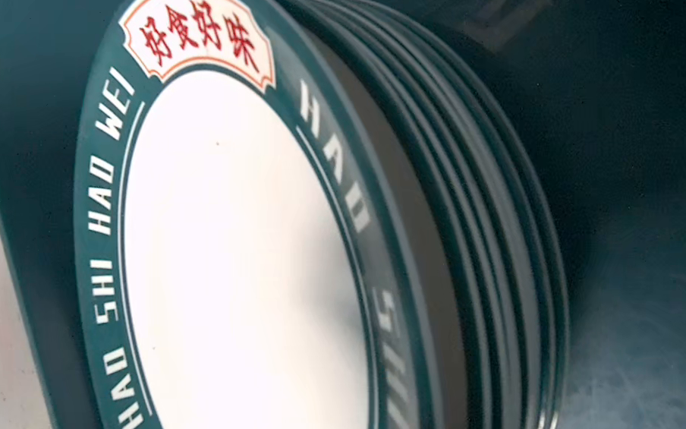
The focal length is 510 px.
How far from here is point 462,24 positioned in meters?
0.15

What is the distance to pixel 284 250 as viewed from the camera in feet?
0.42

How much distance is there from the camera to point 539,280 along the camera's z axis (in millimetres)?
117

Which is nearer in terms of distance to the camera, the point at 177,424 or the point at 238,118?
the point at 238,118

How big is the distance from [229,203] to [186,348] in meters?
0.06

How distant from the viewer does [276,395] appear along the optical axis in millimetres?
138

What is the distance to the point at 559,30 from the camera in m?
0.14

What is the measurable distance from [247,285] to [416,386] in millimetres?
72

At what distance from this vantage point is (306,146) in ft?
0.35

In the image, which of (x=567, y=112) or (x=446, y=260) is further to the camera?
(x=567, y=112)

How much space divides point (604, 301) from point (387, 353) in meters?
0.08

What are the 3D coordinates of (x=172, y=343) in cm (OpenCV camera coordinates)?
(-5.9, 4.1, 17.8)

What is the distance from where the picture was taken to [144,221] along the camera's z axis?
0.18 m

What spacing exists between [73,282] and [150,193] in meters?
0.09

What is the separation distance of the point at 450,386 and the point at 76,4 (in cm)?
21.6

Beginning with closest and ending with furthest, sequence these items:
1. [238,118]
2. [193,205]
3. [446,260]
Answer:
1. [446,260]
2. [238,118]
3. [193,205]

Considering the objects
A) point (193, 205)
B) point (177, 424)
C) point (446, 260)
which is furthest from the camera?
point (177, 424)

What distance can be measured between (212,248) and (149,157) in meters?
0.04

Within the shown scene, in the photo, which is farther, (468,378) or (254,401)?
(254,401)

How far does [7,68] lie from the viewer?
221 mm

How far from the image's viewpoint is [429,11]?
0.520 ft

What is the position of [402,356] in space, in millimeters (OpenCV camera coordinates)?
(9, 21, 86)

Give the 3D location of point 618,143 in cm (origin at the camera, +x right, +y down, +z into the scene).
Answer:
(6.9, -1.7, 13.2)
